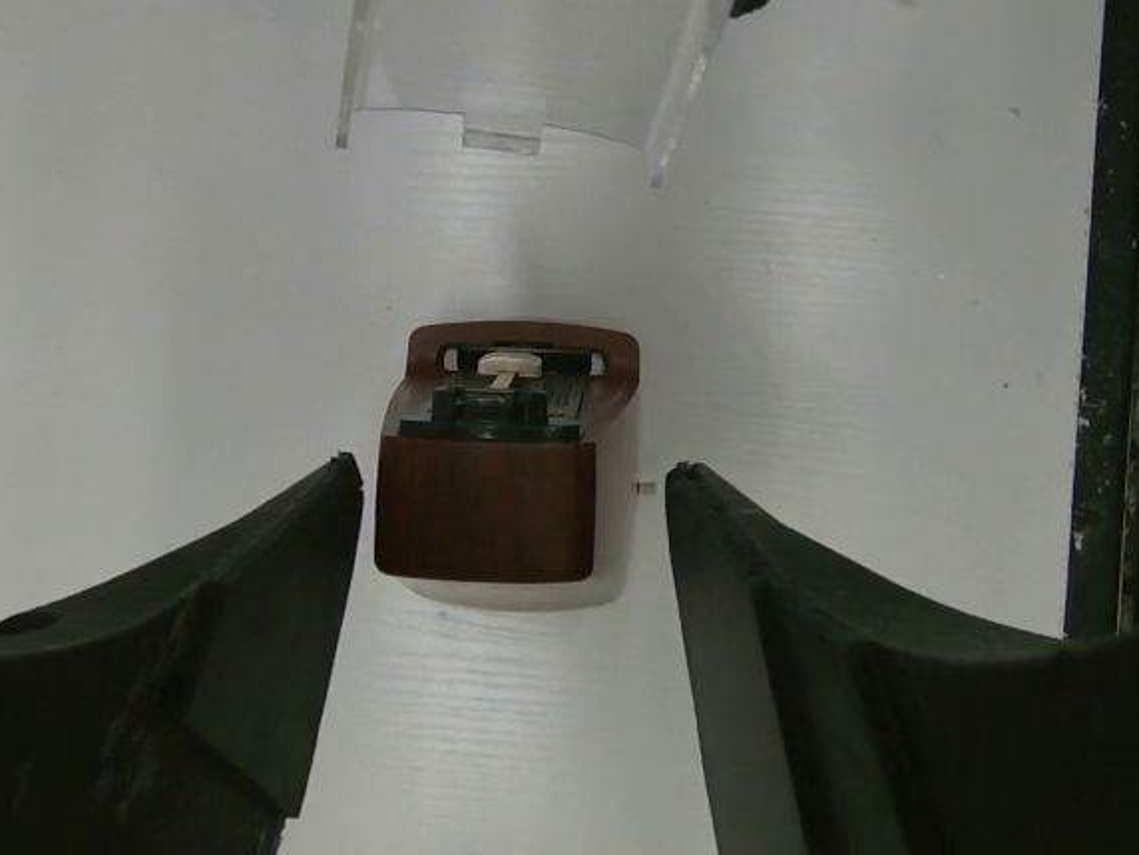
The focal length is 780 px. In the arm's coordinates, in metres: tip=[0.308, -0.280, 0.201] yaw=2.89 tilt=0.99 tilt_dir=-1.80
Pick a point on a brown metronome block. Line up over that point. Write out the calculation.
Brown metronome block: at (498, 407)
Spot straight below the gripper: (517, 484)
Error right in the picture: about -0.003 m
Error up in the picture: about 0.014 m
Picture right, in the arm's axes = (cos(yaw), sin(yaw)) = (cos(2.89), sin(2.89)) = (-0.969, 0.249)
Picture up, in the arm's axes = (-sin(yaw), cos(yaw)) = (-0.249, -0.969)
Move = error right * picture right + error up * picture up = -0.003 * (-0.969, 0.249) + 0.014 * (-0.249, -0.969) = (-0.001, -0.014) m
New position = tip + move = (0.308, -0.280) + (-0.001, -0.014) = (0.307, -0.294) m
Length of the move = sqrt((-0.001)^2 + (-0.014)^2) = 0.014 m
Already lined up (within 0.02 m)? 0.014 < 0.02, so yes
